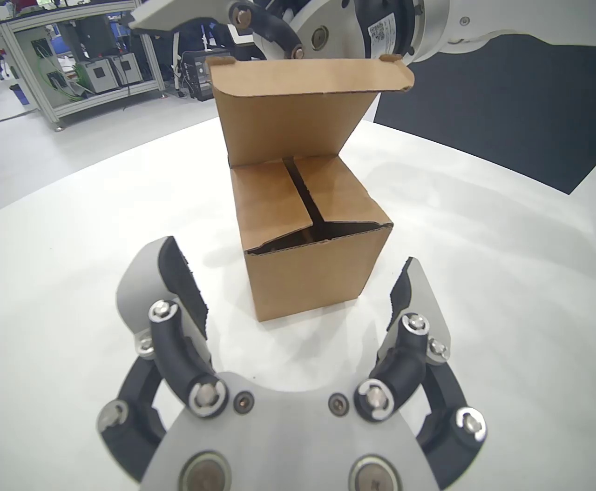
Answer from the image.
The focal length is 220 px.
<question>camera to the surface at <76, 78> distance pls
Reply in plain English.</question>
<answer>2081 millimeters.</answer>
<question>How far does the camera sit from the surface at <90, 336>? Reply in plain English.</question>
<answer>About 158 millimeters.</answer>
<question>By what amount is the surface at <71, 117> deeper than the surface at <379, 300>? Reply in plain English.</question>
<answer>Something like 2073 millimeters.</answer>
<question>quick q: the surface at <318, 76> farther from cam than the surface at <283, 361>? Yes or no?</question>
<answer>No</answer>
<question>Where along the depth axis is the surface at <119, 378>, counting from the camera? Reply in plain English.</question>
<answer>140 millimeters, roughly.</answer>
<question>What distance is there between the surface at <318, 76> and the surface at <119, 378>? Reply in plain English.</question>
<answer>207 millimeters or so.</answer>
